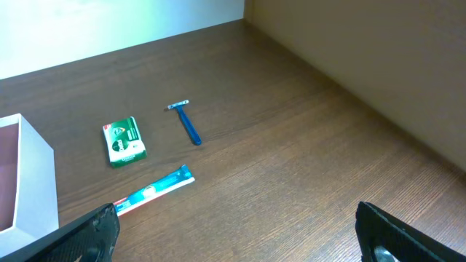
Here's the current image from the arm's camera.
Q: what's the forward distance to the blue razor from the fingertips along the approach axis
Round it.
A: The blue razor is 0.40 m ahead.
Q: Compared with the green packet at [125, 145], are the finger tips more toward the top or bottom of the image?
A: The finger tips are closer to the bottom edge than the green packet at [125, 145].
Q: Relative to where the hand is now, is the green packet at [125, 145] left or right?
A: From what I can see, left.
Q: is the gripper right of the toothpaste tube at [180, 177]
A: Yes
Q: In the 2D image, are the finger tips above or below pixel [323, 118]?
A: In the 2D image, the finger tips are below pixel [323, 118].
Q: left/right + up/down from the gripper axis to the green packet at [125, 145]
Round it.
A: Go 0.18 m left and 0.12 m down.
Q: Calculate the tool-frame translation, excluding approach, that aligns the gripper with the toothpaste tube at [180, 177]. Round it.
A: You'd move 0.08 m left and 0.16 m down.
